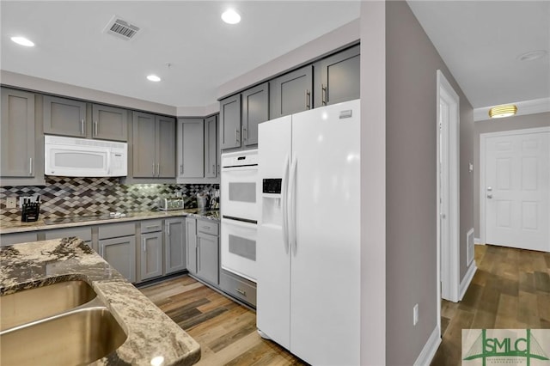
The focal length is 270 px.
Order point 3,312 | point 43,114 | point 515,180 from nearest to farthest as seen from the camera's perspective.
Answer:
point 3,312, point 43,114, point 515,180

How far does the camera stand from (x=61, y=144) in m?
2.95

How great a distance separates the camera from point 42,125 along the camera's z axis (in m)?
2.88

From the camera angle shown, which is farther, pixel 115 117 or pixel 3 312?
pixel 115 117

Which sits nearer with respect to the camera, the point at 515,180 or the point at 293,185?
the point at 293,185

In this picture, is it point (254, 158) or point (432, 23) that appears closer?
point (432, 23)

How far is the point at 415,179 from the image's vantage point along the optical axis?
1824 millimetres

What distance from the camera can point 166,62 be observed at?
251cm

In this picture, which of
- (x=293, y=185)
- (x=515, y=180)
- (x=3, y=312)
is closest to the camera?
(x=3, y=312)

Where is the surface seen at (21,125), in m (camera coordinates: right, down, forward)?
(-2.60, -0.59, 2.76)

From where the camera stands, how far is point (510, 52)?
238cm

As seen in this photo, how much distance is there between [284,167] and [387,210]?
792 millimetres

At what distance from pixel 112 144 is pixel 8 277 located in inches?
99.4

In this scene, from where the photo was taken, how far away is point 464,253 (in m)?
3.19

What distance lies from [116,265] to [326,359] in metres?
2.61

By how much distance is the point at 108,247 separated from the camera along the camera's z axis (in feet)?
10.1

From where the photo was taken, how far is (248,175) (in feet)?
8.61

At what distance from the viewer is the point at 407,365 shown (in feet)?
5.53

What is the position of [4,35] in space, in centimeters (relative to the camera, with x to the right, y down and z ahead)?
(-206, -112, 205)

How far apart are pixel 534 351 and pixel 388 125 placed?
86.6 inches

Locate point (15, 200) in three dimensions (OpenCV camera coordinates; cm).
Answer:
(-284, 19, 295)

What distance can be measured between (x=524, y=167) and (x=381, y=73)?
16.1ft

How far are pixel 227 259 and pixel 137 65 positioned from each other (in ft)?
7.03
